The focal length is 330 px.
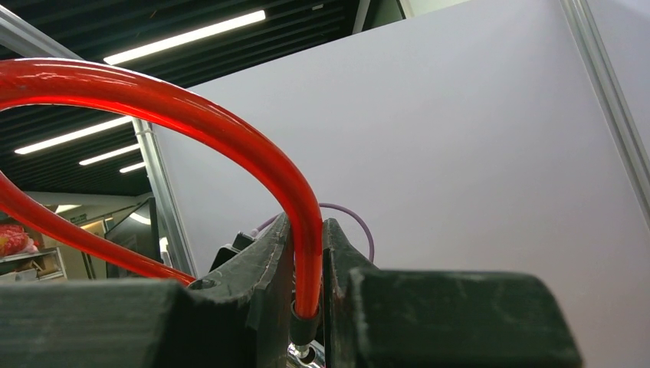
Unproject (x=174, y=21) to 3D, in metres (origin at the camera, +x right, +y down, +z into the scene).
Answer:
(-0.962, -1.047, 2.132)

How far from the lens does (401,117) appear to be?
29.24 inches

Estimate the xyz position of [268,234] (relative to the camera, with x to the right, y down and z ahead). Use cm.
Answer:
(-1.9, 1.8, 11.7)

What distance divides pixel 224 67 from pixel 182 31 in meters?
0.517

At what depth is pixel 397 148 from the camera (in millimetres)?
737

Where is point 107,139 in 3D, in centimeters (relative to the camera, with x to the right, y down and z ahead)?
(-240.0, -47.3, 366.1)

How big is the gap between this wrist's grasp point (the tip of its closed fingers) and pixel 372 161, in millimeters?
600

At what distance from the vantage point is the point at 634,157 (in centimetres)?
73.0

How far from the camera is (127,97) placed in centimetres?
9.1

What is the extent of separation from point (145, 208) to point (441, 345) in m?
0.689

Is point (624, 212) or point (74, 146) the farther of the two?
point (74, 146)

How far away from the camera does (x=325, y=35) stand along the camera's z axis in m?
2.879

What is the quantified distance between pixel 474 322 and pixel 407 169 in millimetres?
726

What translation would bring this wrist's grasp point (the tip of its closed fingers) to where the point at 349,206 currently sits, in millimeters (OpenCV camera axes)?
(68, 36, 576)

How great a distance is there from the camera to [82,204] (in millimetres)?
4259

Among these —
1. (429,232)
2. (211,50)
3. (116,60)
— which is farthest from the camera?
(211,50)

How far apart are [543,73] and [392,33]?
365 millimetres

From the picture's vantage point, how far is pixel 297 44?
284.7cm

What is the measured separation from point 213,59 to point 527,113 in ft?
8.087

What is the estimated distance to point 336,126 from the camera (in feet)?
2.421

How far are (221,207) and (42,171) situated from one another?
4211 millimetres

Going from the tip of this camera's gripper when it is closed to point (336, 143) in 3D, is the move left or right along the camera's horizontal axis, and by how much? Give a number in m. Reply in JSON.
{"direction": "right", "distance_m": 0.038}

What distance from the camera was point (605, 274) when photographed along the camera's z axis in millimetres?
725

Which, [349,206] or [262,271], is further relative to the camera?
[349,206]

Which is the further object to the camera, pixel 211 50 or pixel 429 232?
pixel 211 50

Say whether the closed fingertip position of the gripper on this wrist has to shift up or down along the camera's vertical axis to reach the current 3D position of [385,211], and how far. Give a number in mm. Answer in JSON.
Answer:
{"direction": "down", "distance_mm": 46}

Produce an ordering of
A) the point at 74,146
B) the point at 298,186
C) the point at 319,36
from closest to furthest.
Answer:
the point at 298,186
the point at 319,36
the point at 74,146
